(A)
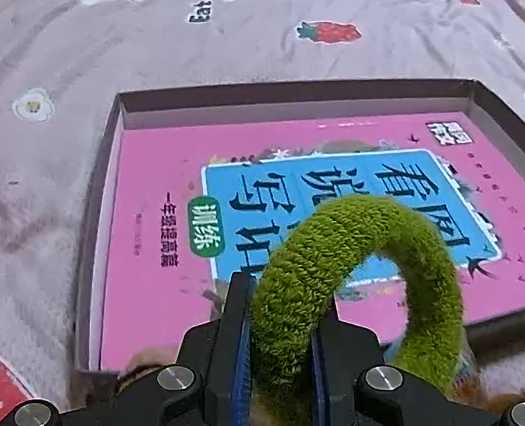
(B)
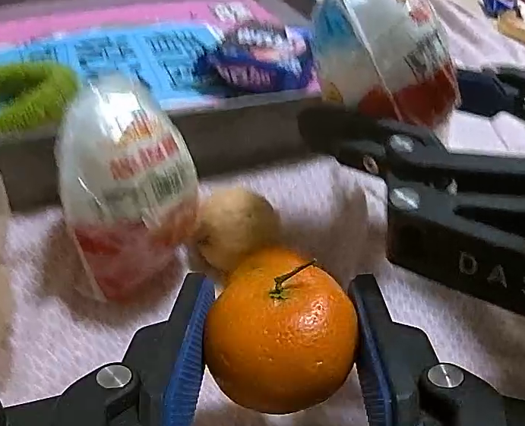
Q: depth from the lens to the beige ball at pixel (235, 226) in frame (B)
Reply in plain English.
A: 179mm, roughly.
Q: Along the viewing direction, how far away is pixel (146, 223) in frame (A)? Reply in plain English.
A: About 274mm from the camera.
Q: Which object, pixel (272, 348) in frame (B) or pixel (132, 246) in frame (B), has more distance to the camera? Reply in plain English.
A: Pixel (132, 246) in frame (B), I'd say.
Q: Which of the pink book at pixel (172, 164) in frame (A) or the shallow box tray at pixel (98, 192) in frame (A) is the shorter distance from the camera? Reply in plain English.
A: Going with the shallow box tray.
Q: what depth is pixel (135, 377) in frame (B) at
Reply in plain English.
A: The depth is 82mm.
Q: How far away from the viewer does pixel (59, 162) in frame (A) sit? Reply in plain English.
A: Its depth is about 308mm.
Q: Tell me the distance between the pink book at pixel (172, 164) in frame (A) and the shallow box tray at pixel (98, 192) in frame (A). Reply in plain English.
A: ~68mm
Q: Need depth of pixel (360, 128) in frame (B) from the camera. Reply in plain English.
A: 146mm from the camera.
